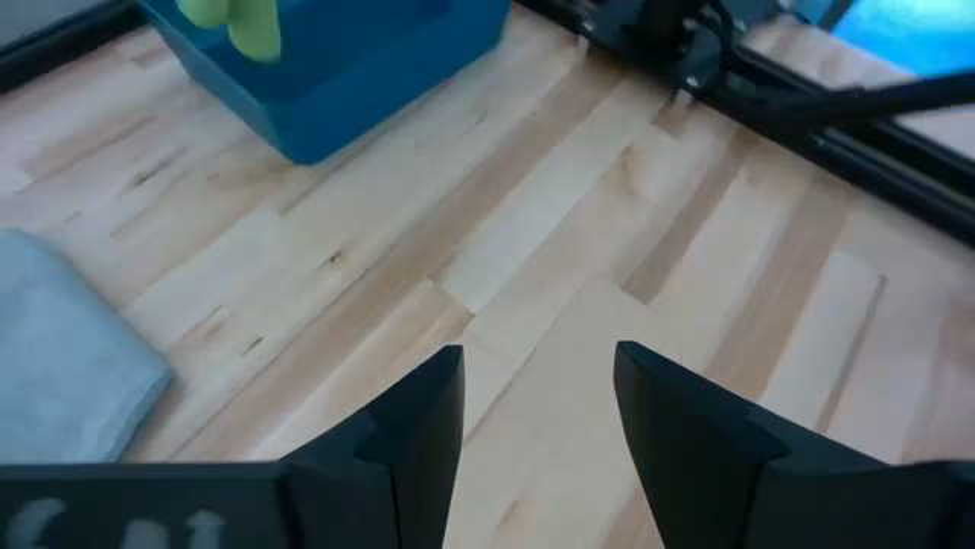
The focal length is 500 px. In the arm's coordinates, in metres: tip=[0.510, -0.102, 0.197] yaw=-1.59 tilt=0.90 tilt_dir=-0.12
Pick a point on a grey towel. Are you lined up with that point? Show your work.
Grey towel: at (86, 375)
Spot straight below the gripper: (466, 493)
Offset right in the picture ≈ -0.215 m
Offset up in the picture ≈ 0.054 m
Picture right, in the arm's axes = (cos(yaw), sin(yaw)) = (cos(-1.59), sin(-1.59)) = (-0.019, -1.000)
Picture up, in the arm's axes = (-sin(yaw), cos(yaw)) = (1.000, -0.019)
Move = offset right · picture right + offset up · picture up = -0.215 · (-0.019, -1.000) + 0.054 · (1.000, -0.019) = (0.058, 0.214) m
Target = tip + move = (0.510, -0.102) + (0.058, 0.214) = (0.568, 0.112) m
Length of the move = √(0.058² + 0.214²) = 0.222 m
Lined up (within 0.02 m)? 0.222 ≥ 0.02, so no
